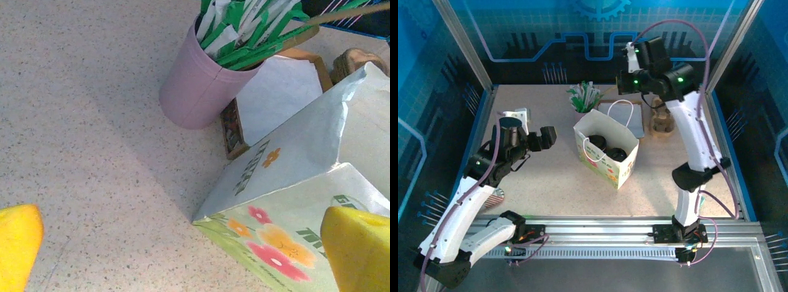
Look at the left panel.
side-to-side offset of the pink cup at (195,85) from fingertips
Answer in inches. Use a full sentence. Seen from the wrist camera, the pink cup at (195,85) is offset from the fingertips by 0.7 inches to the right.
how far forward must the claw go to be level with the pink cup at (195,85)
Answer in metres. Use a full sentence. Measured along the approach axis, the fingertips are short of the pink cup at (195,85) by 0.276 metres.
